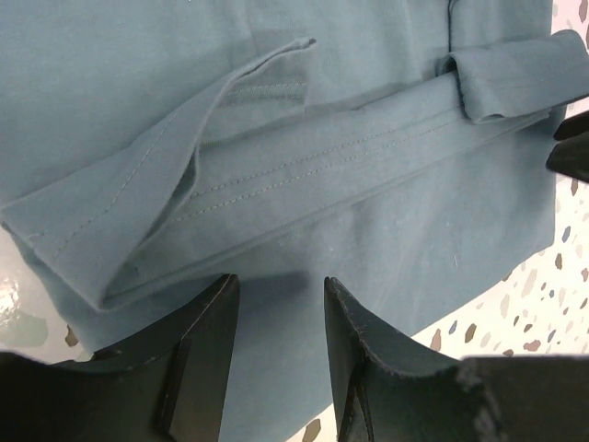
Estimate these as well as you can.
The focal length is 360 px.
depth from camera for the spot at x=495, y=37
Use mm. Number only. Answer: 222
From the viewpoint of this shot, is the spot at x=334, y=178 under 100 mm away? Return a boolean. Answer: False
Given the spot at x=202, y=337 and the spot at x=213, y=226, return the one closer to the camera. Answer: spot at x=202, y=337
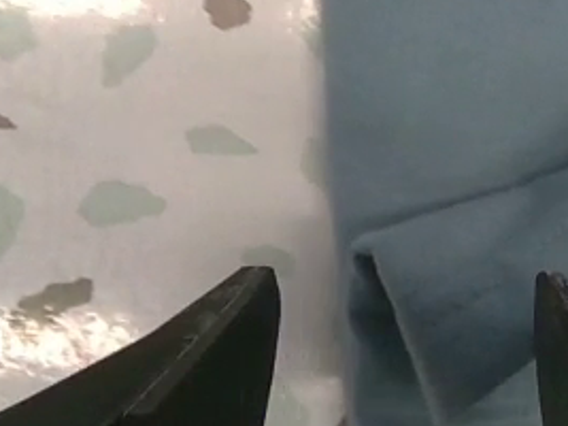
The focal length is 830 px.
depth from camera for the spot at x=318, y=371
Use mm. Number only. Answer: 194
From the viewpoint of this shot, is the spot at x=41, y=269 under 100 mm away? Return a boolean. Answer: False
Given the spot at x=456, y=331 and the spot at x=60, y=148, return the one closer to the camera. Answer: spot at x=456, y=331
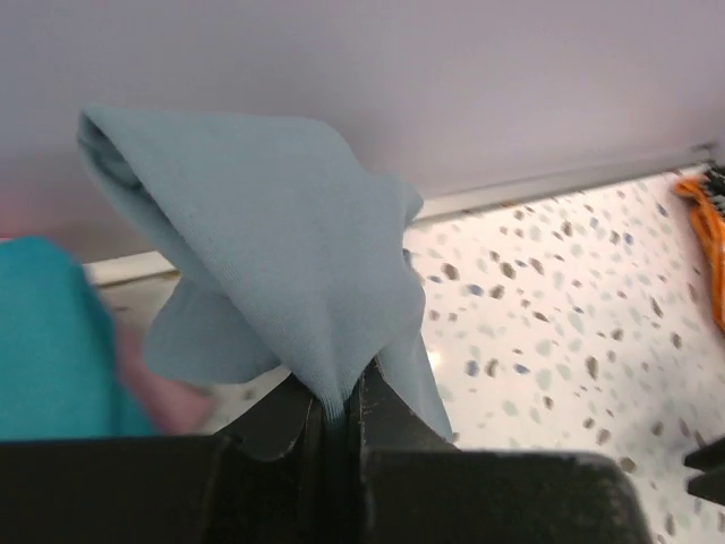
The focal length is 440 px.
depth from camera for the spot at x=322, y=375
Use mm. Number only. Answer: 99
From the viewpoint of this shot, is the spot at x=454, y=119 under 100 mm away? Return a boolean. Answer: False
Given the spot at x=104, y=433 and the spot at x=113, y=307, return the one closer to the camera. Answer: spot at x=104, y=433
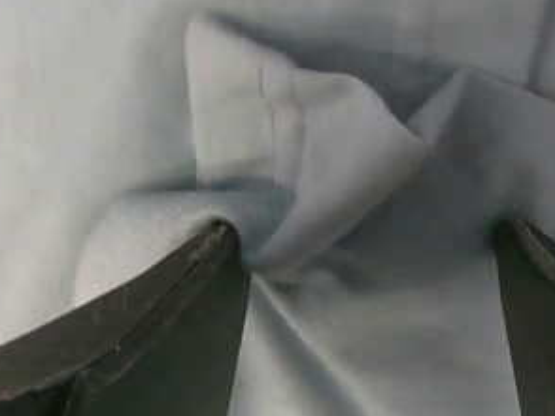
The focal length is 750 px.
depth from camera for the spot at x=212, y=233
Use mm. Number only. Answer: 133
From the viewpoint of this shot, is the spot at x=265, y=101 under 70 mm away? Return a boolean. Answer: False
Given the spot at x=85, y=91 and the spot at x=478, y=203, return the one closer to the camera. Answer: spot at x=478, y=203
